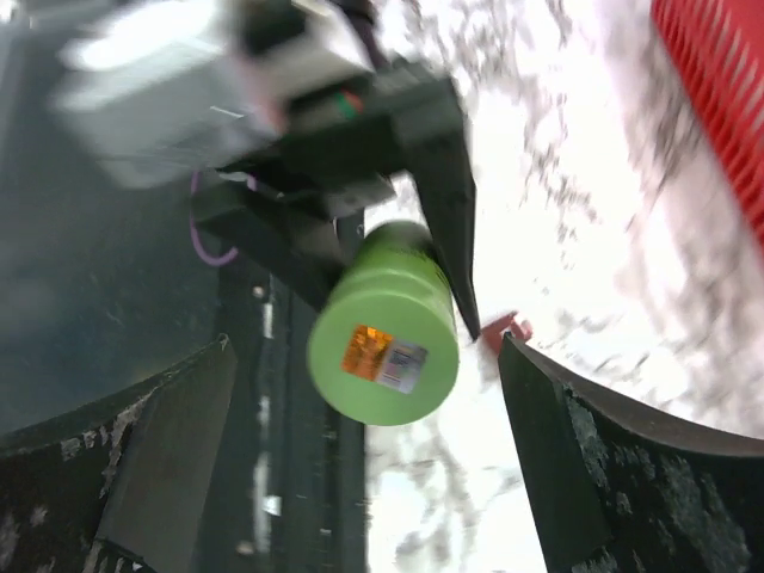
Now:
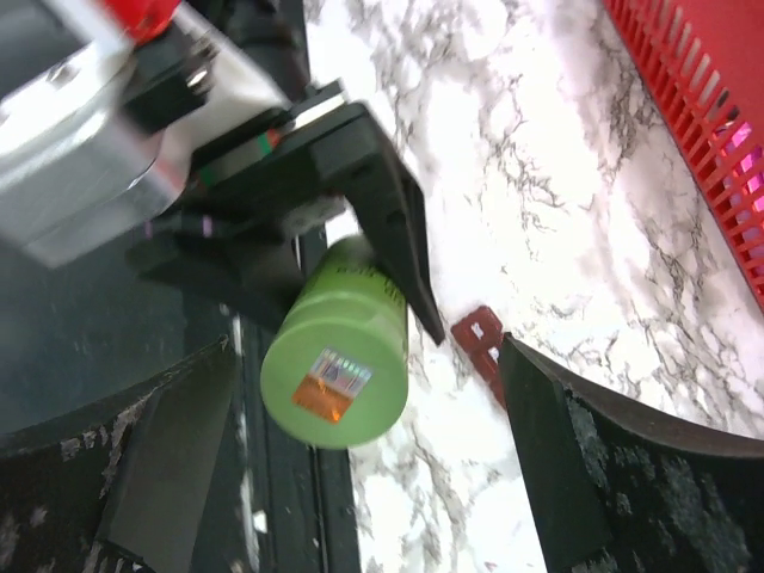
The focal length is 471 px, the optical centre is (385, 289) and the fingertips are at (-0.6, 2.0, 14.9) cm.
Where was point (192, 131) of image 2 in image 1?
[286, 81]
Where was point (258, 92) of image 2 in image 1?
[350, 53]
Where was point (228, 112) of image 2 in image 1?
[320, 69]
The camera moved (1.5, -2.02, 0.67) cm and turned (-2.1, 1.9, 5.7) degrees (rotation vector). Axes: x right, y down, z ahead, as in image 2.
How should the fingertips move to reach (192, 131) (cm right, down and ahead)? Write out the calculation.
Same point in image 1: (286, 81)
Lens distortion: small
Corrected for the turn = (286, 81) rotated by (2.1, -1.9, -5.7) degrees = (246, 70)
Disparity in y = 70 - 131 = -61 px
Pixels from centre = 70 - 289 = -219 px
Depth = (focal length × move down - pixels from centre × move ahead) / disparity = (471 × (-2.02) - (-219) × 0.67) / (-61) = (-951.42 - (-146.73)) / (-61) = -804.69 / (-61) = 13.2 cm
Right of the camera = (x - centre x) × depth / focal length = (192 - 385) × 13.2 / 471 = -5.4 cm
Down from the camera = (y - centre y) × depth / focal length = (131 - 289) × 13.2 / 471 = -4.4 cm
Offset = (right, down, depth) - fingertips = (-5.4, -4.4, 13.2) - (-0.6, 2.0, 14.9) = (-4.8, -6.4, -1.7) cm
Between the fingers? no
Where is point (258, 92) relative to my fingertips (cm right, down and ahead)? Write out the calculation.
Same point in image 1: (350, 53)
Lens distortion: small
Corrected for the turn = (350, 53) rotated by (2.1, -1.9, -5.7) degrees = (309, 36)
Disparity in y = 36 - 92 = -56 px
Pixels from centre = 36 - 289 = -253 px
Depth = (focal length × move down - pixels from centre × move ahead) / disparity = (471 × (-2.02) - (-253) × 0.67) / (-56) = (-951.42 - (-169.51)) / (-56) = -781.91 / (-56) = 14.0 cm
Right of the camera = (x - centre x) × depth / focal length = (258 - 385) × 14.0 / 471 = -3.8 cm
Down from the camera = (y - centre y) × depth / focal length = (92 - 289) × 14.0 / 471 = -5.9 cm
Offset = (right, down, depth) - fingertips = (-3.8, -5.9, 14.0) - (-0.6, 2.0, 14.9) = (-3.2, -7.9, -0.9) cm
Between the fingers? no
